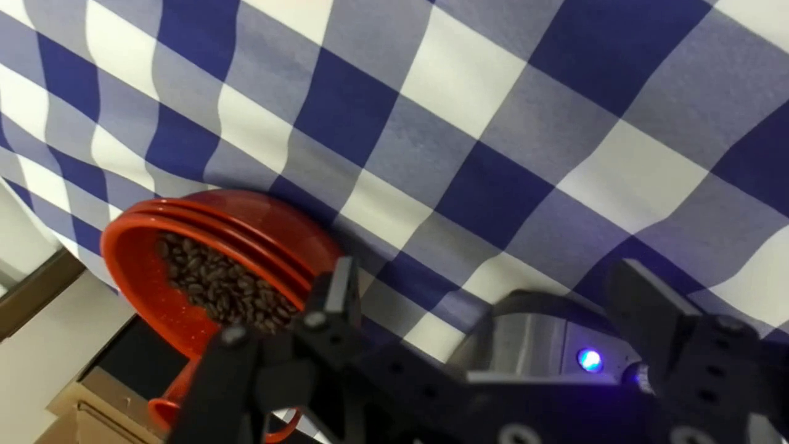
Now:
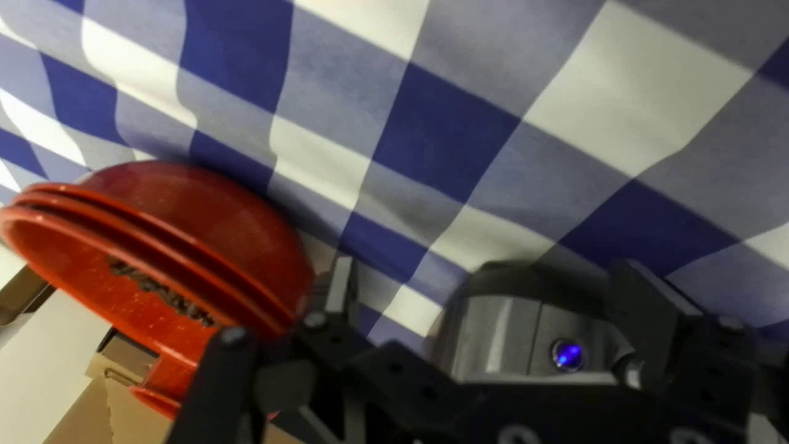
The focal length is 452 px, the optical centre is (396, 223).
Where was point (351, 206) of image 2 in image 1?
[401, 245]
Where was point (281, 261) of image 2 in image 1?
hidden
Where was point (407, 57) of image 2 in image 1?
[477, 136]
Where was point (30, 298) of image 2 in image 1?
[21, 320]
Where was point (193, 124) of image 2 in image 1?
[279, 170]
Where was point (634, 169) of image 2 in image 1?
[632, 229]
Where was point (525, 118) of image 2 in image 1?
[557, 186]
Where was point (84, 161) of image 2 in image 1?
[157, 192]
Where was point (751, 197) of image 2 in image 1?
[712, 255]
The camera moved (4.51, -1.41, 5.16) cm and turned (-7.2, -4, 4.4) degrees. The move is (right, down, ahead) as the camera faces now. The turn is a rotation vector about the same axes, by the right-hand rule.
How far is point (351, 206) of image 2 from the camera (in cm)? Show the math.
Same point in image 1: (401, 245)
Lens distortion: small
Without the rotation = (401, 245) rotated by (7.2, 4, -4.4) degrees = (432, 186)
Shift in x = 432 - 351 = 81 px
Pixels from centre = 432 - 396 = 36 px
Depth = (focal length * move right - pixels from centre * move ahead) / shift = (452 * 4.51 - 36 * 5.16) / 81 = (2038.52 - 185.76) / 81 = 1852.76 / 81 = 22.9 cm
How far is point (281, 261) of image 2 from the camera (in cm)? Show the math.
Same point in image 1: hidden, so can't triangulate
Depth by eye ≈ 21.9 cm
